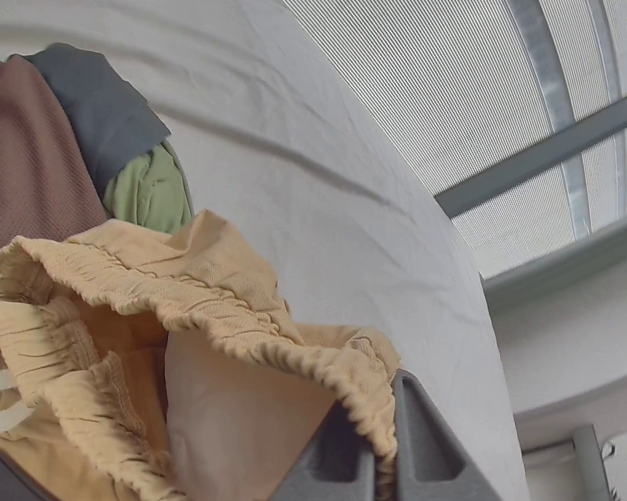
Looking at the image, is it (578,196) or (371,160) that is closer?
(371,160)

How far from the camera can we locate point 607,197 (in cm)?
109.8

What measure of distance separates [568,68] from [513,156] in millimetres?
529

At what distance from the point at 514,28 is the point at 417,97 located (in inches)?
19.87

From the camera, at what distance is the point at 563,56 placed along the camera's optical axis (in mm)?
733

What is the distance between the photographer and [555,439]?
1.446m

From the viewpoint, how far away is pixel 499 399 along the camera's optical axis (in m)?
0.832

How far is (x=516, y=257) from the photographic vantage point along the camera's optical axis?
61.77 inches

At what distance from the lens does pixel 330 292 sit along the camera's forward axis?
41.4 centimetres

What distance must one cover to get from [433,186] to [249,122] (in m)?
1.226

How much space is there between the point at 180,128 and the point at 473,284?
1345 mm

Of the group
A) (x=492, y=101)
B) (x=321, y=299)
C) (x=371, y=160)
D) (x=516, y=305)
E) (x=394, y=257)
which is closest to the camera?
(x=321, y=299)

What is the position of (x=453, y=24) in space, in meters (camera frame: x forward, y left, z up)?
(0.777, -0.488, 0.853)

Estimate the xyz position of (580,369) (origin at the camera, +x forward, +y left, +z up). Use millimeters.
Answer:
(1283, -1691, -854)

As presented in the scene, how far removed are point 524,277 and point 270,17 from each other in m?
1.948

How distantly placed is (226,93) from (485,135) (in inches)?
48.22

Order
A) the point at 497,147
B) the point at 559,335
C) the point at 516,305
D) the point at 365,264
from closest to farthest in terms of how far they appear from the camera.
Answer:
the point at 365,264
the point at 497,147
the point at 559,335
the point at 516,305

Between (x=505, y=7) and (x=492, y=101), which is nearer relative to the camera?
(x=505, y=7)

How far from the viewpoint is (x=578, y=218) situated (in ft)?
4.114

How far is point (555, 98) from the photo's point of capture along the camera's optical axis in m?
0.886

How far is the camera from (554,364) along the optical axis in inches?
56.39

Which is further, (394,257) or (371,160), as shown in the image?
(371,160)

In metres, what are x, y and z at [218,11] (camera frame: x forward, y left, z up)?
(0.446, 0.211, 0.458)
